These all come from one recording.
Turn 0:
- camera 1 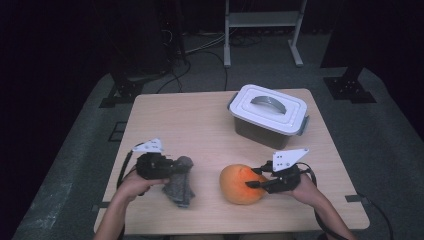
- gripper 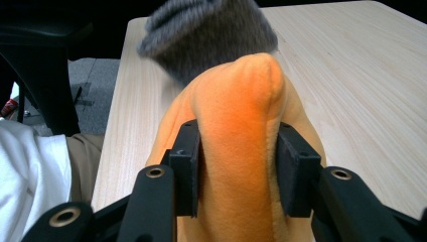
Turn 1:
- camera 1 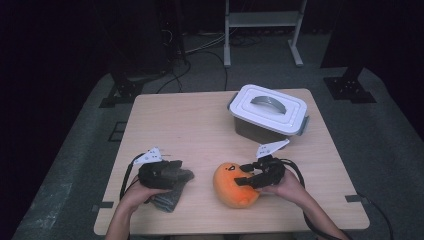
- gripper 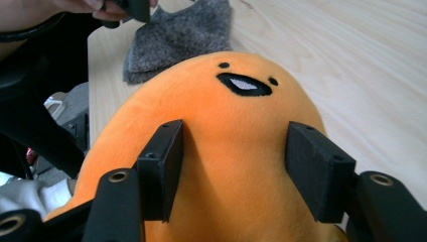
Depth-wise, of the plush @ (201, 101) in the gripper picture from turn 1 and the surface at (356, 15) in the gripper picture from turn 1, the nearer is the plush @ (201, 101) in the gripper picture from turn 1.
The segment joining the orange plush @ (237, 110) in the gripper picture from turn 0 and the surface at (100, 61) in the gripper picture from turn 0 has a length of 178 cm.
